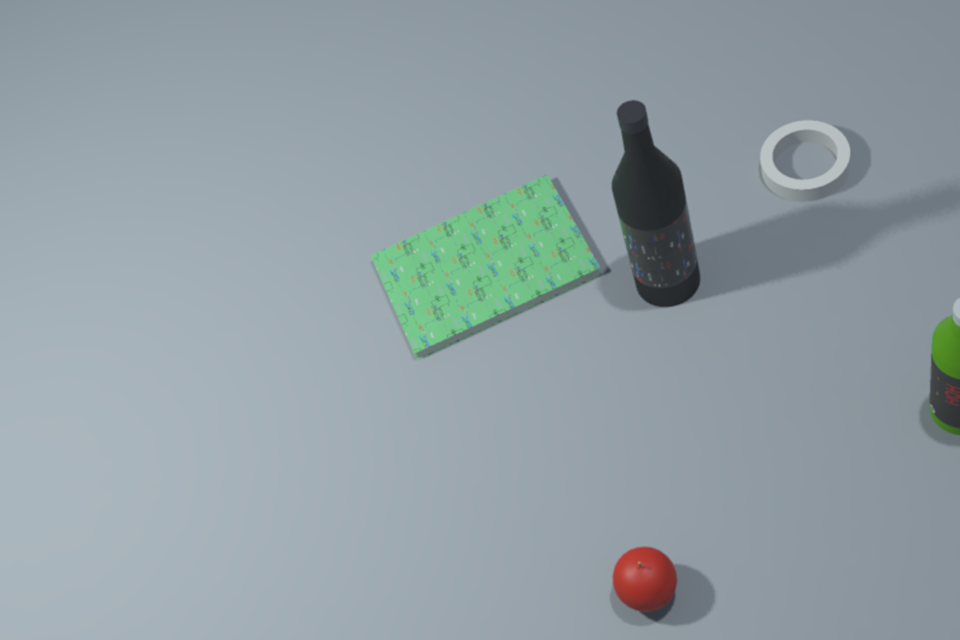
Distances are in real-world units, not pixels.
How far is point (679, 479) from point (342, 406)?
1.344 ft

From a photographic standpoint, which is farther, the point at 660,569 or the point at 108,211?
the point at 108,211

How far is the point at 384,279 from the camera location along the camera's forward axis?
1.823m

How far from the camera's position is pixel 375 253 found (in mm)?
1849

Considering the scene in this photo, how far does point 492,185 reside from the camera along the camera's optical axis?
1.886 m

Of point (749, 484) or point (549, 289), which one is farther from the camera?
point (549, 289)

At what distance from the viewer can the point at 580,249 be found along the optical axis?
70.13 inches

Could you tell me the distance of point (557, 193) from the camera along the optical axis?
1.836 metres

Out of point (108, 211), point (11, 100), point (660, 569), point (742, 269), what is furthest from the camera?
point (11, 100)

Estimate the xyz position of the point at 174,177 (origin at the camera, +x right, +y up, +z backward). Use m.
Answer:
(-0.412, 0.192, -2.019)

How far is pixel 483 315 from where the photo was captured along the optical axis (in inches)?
69.31

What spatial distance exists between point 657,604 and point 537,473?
0.222 m

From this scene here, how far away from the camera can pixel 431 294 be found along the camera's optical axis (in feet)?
5.888

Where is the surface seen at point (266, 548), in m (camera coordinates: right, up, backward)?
(-0.238, -0.255, -1.672)

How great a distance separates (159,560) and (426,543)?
0.313m

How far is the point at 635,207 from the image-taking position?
1578 mm

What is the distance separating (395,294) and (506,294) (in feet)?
0.454
